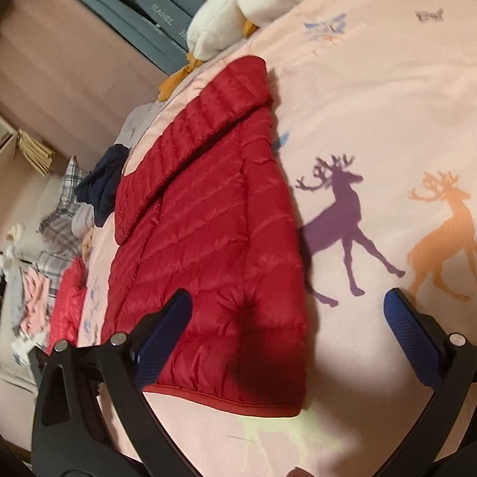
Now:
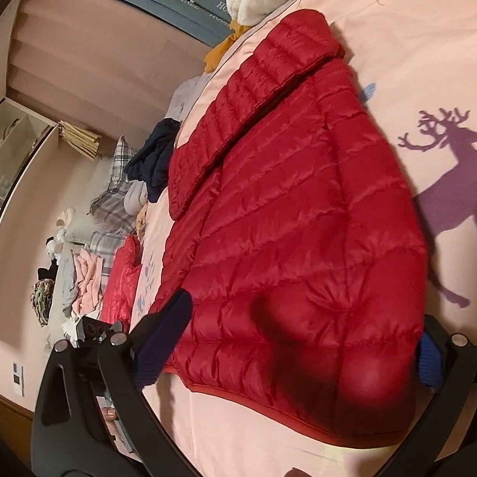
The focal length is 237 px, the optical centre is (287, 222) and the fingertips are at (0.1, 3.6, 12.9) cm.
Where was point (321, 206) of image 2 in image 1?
[231, 235]
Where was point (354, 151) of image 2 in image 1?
[258, 192]
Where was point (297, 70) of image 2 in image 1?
[230, 117]
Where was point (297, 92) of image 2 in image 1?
[227, 137]
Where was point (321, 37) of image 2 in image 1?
[255, 87]
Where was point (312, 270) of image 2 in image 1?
[221, 282]
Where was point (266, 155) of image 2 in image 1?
[196, 192]
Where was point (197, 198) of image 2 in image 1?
[140, 225]
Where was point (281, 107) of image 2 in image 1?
[213, 149]
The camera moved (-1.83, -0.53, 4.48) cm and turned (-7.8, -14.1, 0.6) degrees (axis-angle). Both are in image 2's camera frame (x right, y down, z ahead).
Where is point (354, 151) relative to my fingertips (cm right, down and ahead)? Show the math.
Match in image 1: (258, 192)
Lens distortion: too large to triangulate
Estimated depth ~ 13.9 cm
Right of the camera ~ 4.1 cm
Down from the camera ~ -4.4 cm
Offset = (right, down, depth) - fingertips = (4.1, -4.4, 13.9) - (0.1, 3.6, 12.9) = (4.0, -8.0, 1.0) cm
Between the fingers? no
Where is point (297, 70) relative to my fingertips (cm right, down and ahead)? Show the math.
Match in image 1: (230, 117)
Lens distortion: too large to triangulate
Estimated depth ~ 21.0 cm
Right of the camera ~ 1.1 cm
Down from the camera ~ -15.9 cm
Offset = (right, down, depth) - fingertips = (1.1, -15.9, 21.0) - (0.1, 3.6, 12.9) = (1.0, -19.5, 8.1) cm
Between the fingers? no
